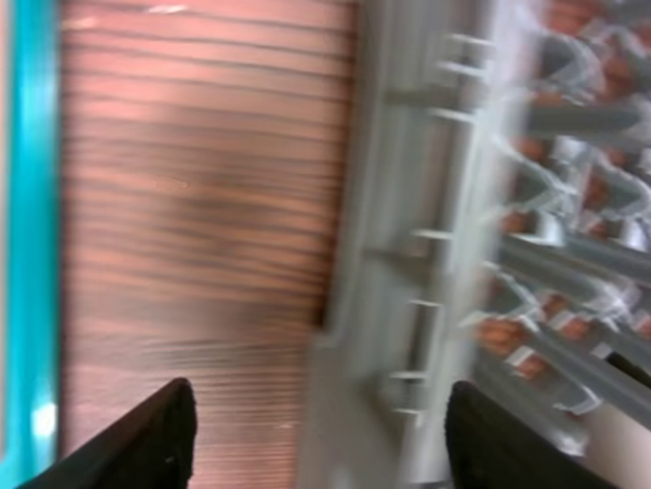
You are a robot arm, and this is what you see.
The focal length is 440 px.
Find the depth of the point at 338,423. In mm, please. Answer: 186 millimeters
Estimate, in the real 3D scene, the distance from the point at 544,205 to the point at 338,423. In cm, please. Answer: 13.5 centimeters
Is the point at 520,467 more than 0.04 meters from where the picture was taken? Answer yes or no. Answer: yes
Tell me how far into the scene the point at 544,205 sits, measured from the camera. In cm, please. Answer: 20.4 centimeters
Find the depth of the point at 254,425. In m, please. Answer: 0.225 meters
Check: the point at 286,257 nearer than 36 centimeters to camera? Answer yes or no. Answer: yes
